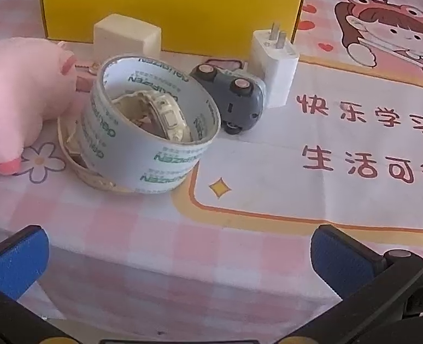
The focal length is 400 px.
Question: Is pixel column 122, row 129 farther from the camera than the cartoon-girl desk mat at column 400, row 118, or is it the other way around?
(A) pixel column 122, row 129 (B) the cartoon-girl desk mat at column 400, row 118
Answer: (B) the cartoon-girl desk mat at column 400, row 118

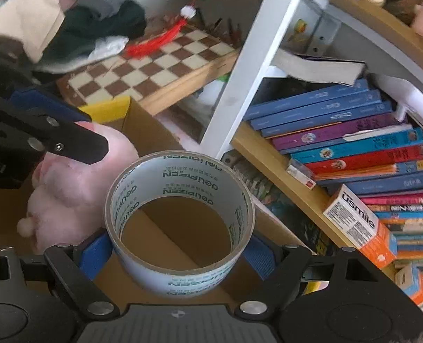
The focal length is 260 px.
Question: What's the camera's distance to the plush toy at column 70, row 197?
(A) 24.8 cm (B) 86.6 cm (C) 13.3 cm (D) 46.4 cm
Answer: (C) 13.3 cm

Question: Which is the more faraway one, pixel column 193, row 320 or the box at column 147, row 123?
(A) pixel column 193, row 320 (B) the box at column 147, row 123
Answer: (B) the box at column 147, row 123

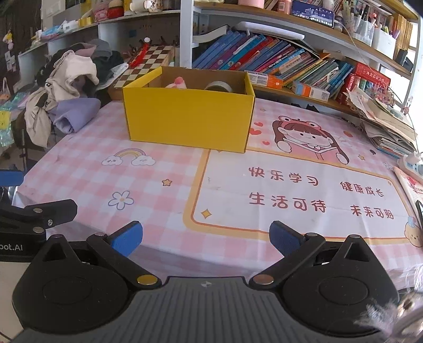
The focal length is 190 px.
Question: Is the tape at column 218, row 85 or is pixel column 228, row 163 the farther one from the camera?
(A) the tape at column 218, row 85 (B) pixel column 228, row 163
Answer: (A) the tape at column 218, row 85

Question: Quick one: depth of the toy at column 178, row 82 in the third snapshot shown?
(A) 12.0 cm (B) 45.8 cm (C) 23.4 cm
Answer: (B) 45.8 cm

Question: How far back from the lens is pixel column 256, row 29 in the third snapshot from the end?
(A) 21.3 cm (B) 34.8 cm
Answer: (B) 34.8 cm

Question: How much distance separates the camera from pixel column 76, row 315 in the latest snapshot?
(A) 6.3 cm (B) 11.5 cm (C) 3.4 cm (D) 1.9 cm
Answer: (C) 3.4 cm

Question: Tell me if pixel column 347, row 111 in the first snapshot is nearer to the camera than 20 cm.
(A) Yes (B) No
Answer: (B) No

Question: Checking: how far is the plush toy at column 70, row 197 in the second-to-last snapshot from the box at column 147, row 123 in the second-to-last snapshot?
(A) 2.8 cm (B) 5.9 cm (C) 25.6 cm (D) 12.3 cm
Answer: (D) 12.3 cm

